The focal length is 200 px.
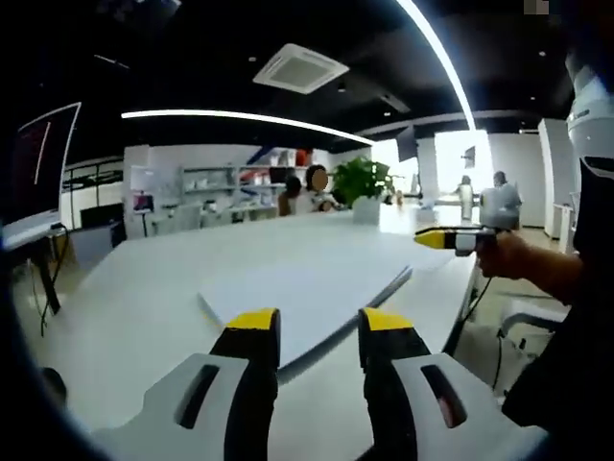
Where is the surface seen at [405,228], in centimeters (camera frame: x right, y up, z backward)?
(35.8, -1.5, -77.1)

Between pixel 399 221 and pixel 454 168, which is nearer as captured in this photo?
pixel 399 221

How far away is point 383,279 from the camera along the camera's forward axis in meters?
0.28

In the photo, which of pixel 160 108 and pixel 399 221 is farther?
pixel 160 108

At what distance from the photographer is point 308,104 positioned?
11.553ft

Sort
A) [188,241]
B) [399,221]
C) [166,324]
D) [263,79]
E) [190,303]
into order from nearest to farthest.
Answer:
[166,324] < [190,303] < [188,241] < [399,221] < [263,79]

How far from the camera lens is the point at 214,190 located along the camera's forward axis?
4.76 metres

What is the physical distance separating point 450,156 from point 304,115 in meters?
3.97

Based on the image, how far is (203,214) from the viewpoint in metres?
2.44

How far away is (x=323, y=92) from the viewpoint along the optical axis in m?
3.09

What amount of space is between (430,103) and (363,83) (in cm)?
174.7

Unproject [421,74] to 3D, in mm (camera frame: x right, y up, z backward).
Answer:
(1694, 2427, -2291)

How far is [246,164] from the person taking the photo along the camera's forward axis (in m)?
5.25

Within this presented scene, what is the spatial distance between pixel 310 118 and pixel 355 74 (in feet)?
6.19

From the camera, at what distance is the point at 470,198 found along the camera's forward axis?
81.2 cm

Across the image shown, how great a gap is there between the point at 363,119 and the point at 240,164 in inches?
135.41

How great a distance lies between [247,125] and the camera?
4.39m
